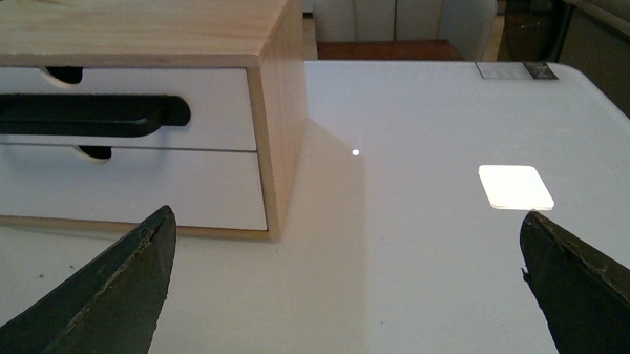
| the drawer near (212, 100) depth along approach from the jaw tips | 0.236 m. |
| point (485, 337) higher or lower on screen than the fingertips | Lower. |
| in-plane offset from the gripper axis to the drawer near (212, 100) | Left: 0.092 m, down: 0.083 m. |
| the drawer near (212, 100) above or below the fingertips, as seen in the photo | Above. |
